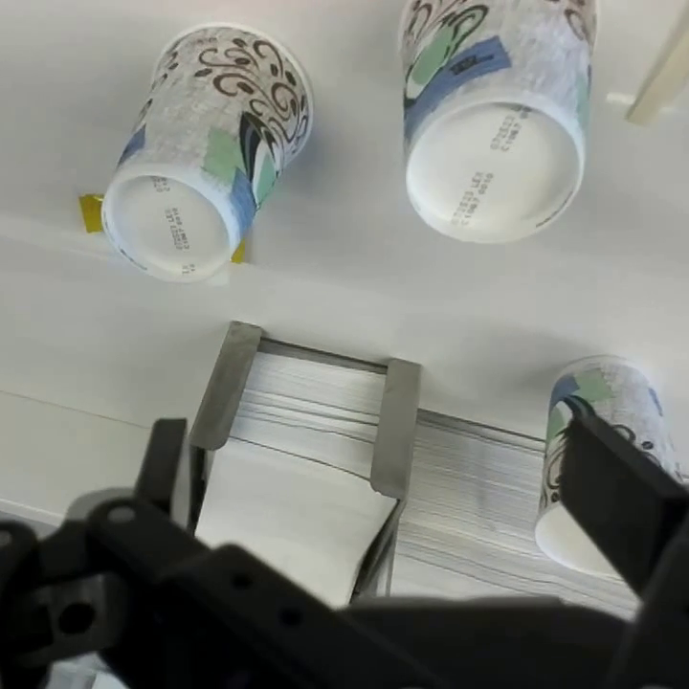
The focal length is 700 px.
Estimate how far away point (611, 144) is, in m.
0.344
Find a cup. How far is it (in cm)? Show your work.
Position in the image: (226, 121)
Endpoints: (136, 125), (276, 182)
Span in the image = sqrt((276 - 136)**2 + (182 - 125)**2) = 151 px
Actual span ~ 7.0 cm
Distance = focal length * actual span / span in the image = 700 * 7.0 / 151 = 32.5 cm
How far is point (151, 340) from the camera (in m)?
0.544
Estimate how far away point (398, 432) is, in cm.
45.2
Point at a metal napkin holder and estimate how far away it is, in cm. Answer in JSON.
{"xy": [247, 341], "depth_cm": 49.2}
